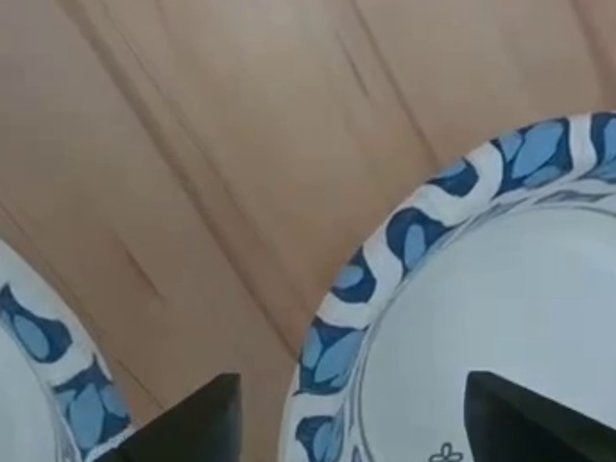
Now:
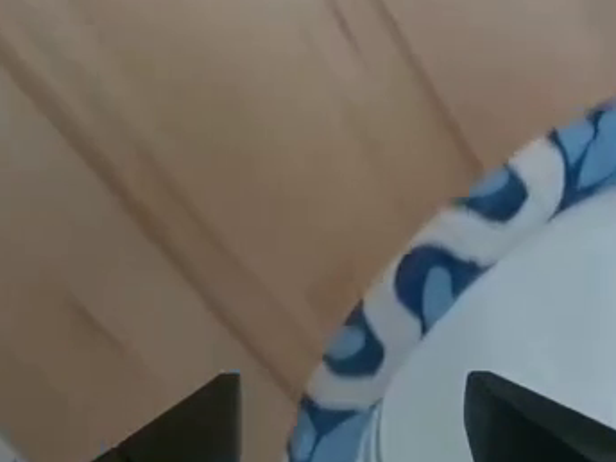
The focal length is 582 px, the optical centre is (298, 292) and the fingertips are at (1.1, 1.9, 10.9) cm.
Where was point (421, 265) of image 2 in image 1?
[404, 222]
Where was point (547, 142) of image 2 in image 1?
[491, 145]
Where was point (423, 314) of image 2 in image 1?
[405, 261]
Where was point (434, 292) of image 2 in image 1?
[412, 245]
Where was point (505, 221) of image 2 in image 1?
[463, 195]
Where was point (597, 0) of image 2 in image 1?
[523, 53]
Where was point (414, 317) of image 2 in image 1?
[398, 262]
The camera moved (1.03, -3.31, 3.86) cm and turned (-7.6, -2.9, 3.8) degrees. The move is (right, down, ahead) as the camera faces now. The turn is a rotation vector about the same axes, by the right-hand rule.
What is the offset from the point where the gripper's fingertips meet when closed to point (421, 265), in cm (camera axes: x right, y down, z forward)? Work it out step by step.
In image 1: (404, 222)
Lens distortion: small
Corrected for the turn = (404, 222) rotated by (7.6, 2.9, -3.8) degrees = (430, 133)
Parallax in y = 133 - 265 = -132 px
Pixels from centre = 133 - 292 = -159 px
Depth = (focal length · move down - pixels from centre · move ahead) / parallax = (582 · (-3.31) - (-159) · 3.86) / (-132) = (-1926.42 - (-613.74)) / (-132) = -1312.68 / (-132) = 9.9 cm
Right of the camera = (x - centre x) · depth / focal length = (421 - 298) · 9.9 / 582 = 2.1 cm
Down from the camera = (y - centre y) · depth / focal length = (265 - 292) · 9.9 / 582 = -0.5 cm
From the fingertips = (right, down, depth) - fingertips = (2.1, -0.5, 9.9) - (1.1, 1.9, 10.9) = (1.0, -2.4, -1.0) cm
Between the fingers? no
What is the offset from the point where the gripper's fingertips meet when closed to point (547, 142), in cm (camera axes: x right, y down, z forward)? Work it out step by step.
In image 1: (491, 145)
Lens distortion: small
Corrected for the turn = (491, 145) rotated by (7.6, 2.9, -3.8) degrees = (521, 41)
Parallax in y = 41 - 142 = -101 px
Pixels from centre = 41 - 292 = -251 px
Depth = (focal length · move down - pixels from centre · move ahead) / parallax = (582 · (-3.31) - (-251) · 3.86) / (-101) = (-1926.42 - (-968.86)) / (-101) = -957.56 / (-101) = 9.5 cm
Right of the camera = (x - centre x) · depth / focal length = (547 - 298) · 9.5 / 582 = 4.1 cm
Down from the camera = (y - centre y) · depth / focal length = (142 - 292) · 9.5 / 582 = -2.4 cm
From the fingertips = (right, down, depth) - fingertips = (4.1, -2.4, 9.5) - (1.1, 1.9, 10.9) = (3.0, -4.3, -1.4) cm
Between the fingers? no
